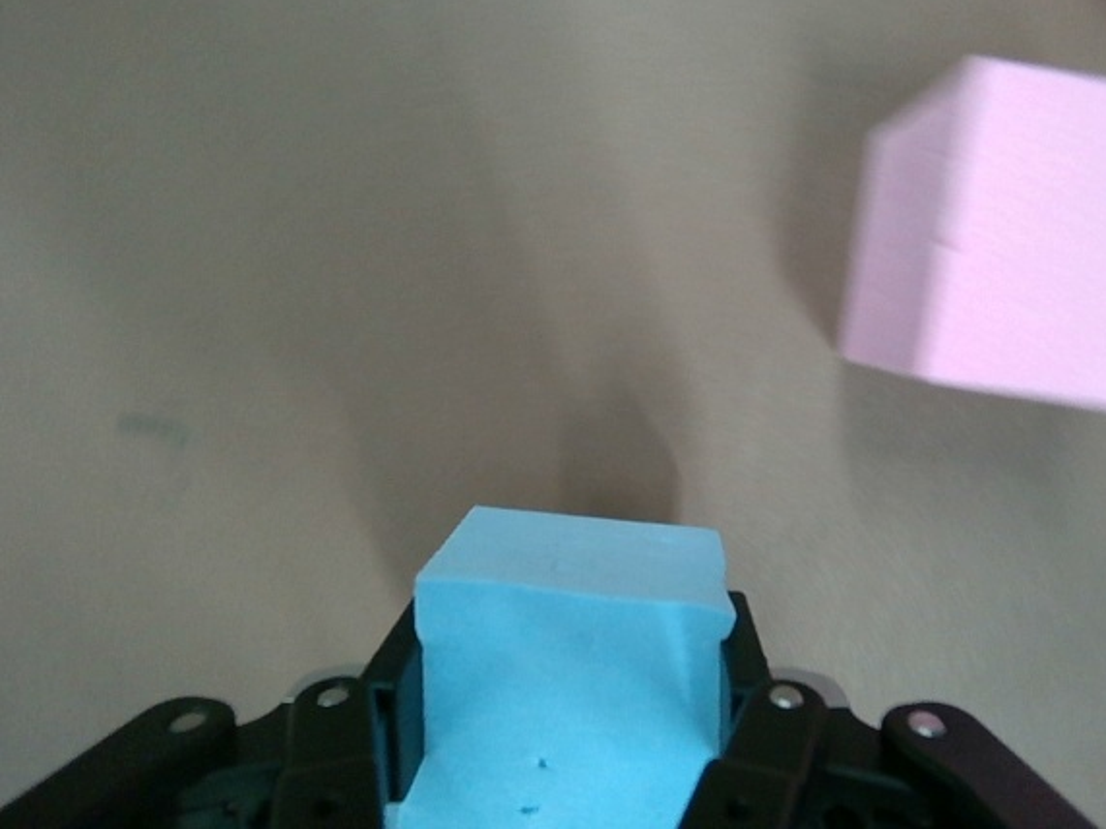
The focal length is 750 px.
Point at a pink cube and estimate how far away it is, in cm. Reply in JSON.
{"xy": [1054, 246], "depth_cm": 13.8}
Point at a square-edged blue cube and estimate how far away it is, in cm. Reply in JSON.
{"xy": [568, 676], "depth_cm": 13.3}
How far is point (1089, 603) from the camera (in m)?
0.208
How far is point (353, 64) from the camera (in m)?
0.197
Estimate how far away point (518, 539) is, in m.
0.152
